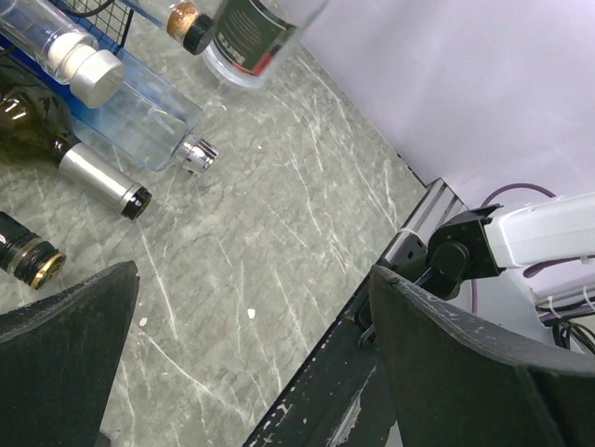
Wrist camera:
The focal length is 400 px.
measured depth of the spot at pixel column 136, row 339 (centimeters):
32.0
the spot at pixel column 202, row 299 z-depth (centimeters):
37.1
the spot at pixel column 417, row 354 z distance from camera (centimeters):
10.4
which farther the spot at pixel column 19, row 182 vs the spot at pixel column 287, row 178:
spot at pixel column 287, row 178
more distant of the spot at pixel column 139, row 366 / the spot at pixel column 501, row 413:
spot at pixel column 139, row 366
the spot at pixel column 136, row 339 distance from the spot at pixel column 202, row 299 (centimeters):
7.1
